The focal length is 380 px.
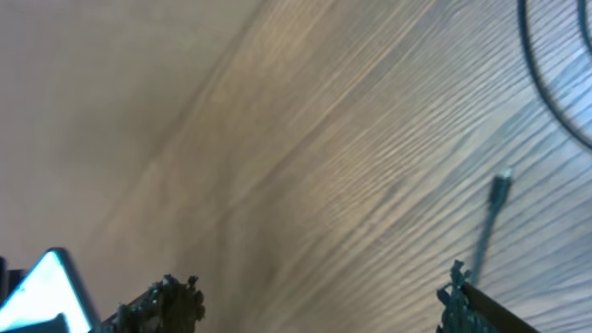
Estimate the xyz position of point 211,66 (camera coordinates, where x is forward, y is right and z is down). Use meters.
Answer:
(0.490, -0.106, -0.128)

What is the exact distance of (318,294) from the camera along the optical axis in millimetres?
388

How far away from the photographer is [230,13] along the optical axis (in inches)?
16.90

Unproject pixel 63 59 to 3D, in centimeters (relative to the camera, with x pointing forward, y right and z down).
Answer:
(40.2, -23.7, -11.0)

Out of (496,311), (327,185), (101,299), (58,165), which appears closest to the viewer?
(496,311)

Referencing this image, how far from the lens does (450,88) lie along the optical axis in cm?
28.7

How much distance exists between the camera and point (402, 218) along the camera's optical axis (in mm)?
320

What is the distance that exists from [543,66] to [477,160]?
7.7 centimetres

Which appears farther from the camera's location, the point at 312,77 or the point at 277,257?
the point at 277,257

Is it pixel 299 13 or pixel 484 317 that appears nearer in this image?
pixel 484 317

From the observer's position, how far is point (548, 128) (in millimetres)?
243

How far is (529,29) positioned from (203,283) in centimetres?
47.3

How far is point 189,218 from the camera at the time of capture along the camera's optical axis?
0.55 meters

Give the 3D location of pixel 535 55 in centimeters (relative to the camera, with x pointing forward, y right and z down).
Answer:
(24.6, 16.3, -7.6)

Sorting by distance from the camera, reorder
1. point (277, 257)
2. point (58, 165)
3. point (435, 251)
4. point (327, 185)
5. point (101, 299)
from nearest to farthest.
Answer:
point (435, 251) < point (327, 185) < point (277, 257) < point (58, 165) < point (101, 299)

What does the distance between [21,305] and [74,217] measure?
48.6cm

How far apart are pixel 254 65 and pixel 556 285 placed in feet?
1.17

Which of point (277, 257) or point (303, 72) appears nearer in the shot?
point (303, 72)

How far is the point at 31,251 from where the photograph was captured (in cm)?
72.8

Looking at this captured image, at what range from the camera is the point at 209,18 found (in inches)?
16.73

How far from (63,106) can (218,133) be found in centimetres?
17.7

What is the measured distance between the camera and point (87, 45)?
1.302 ft

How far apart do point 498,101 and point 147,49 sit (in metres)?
0.36
